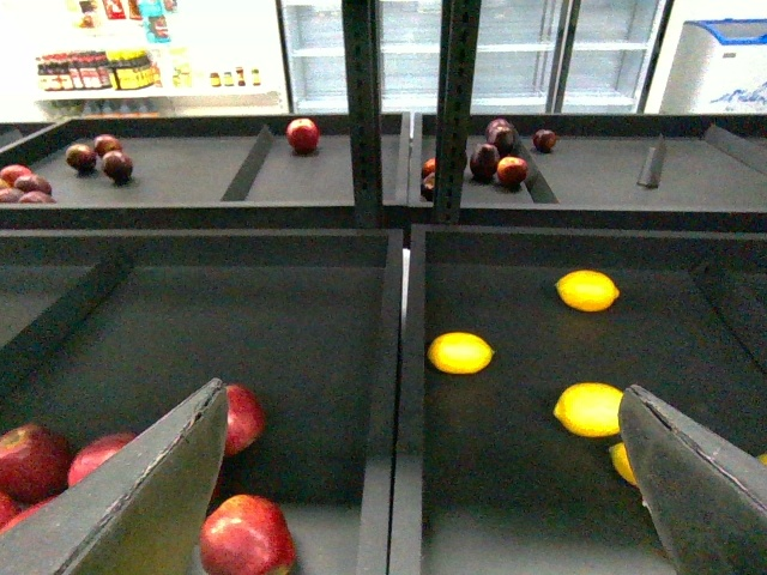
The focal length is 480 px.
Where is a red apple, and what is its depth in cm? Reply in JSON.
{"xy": [36, 458], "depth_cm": 50.7}
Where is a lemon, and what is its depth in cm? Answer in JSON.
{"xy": [457, 352], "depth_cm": 65.3}
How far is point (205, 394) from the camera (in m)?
0.09
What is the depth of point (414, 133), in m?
1.45
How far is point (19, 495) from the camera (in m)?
0.49
